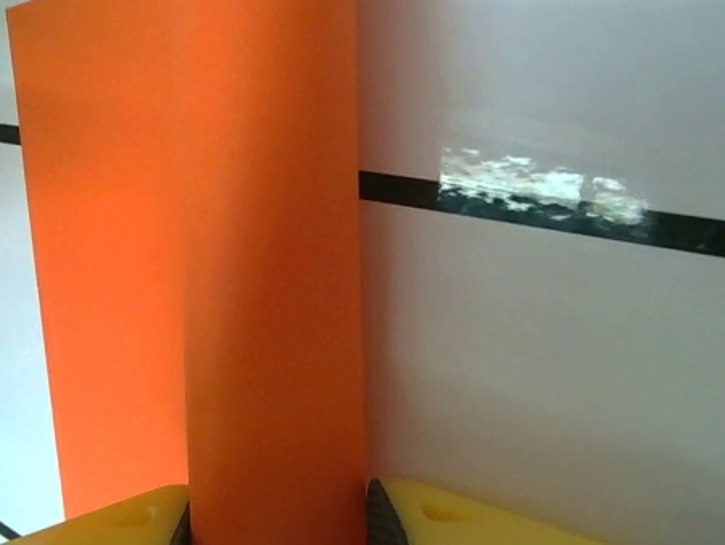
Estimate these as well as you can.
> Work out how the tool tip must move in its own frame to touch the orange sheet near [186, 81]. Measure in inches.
left by 0 in, up by 2 in, forward by 0 in
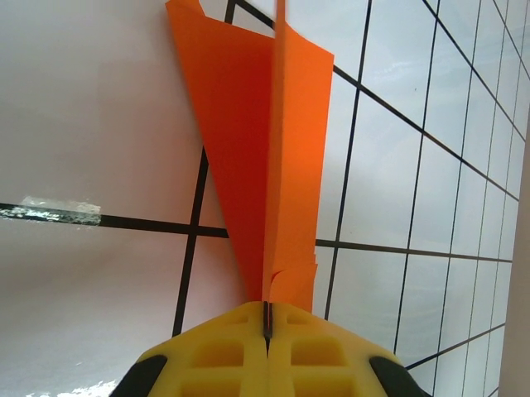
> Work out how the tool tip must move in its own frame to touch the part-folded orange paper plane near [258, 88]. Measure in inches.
left by 0 in, up by 2 in, forward by 3 in
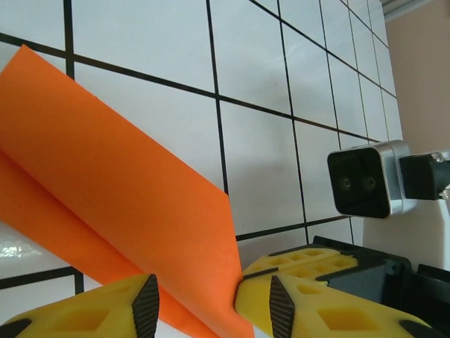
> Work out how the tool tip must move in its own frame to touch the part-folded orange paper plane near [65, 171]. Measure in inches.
left by 2 in, up by 1 in, forward by 1 in
